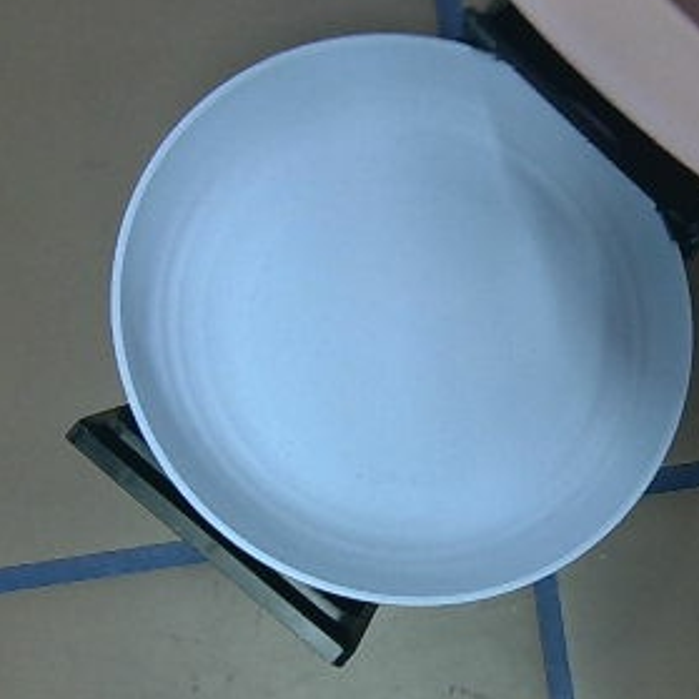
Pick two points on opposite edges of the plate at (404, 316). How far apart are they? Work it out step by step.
Physical span ≈ 20.2 cm
Opposite edges: (177, 124), (610, 531)
Span in pixels = √((610 − 177)² + (531 − 124)²) = 594 px
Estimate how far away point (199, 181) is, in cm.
40.3
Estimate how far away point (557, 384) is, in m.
0.448
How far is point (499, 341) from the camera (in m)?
0.448
